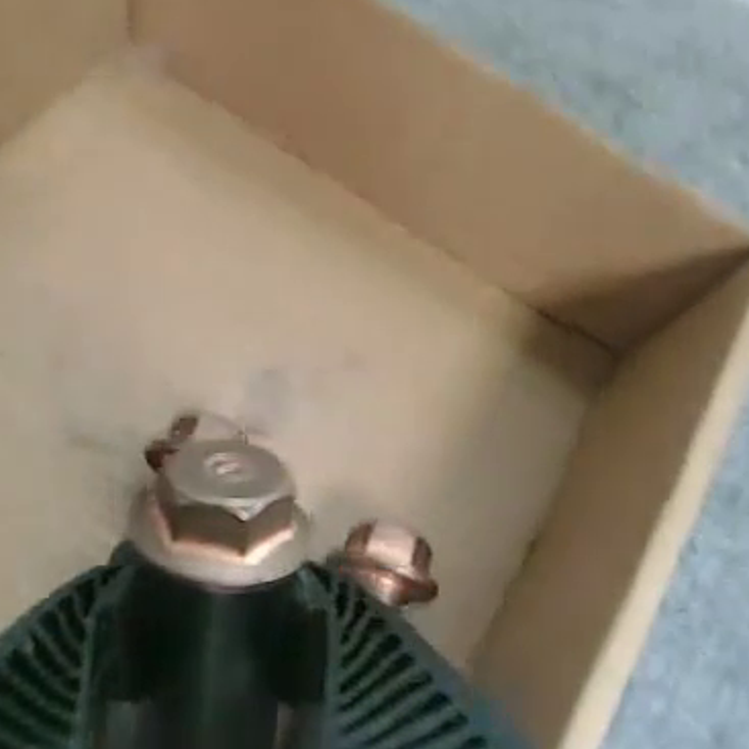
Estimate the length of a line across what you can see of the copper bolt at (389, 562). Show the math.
Actual size ≈ 1.8 cm
Edges: (346, 541), (437, 587)
Size in the image = √((437 − 346)² + (587 − 541)²) = 102 px
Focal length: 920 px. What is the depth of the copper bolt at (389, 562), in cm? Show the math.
Depth = focal length × actual size ÷ size in the image = 920 × 1.8 ÷ 102 = 16.2 cm
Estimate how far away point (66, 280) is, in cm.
19.5
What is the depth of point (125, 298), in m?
0.20
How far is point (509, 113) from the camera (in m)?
0.18
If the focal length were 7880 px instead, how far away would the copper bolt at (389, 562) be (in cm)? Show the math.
Depth = focal length × actual size ÷ size in the image = 7880 × 1.8 ÷ 102 = 139.1 cm
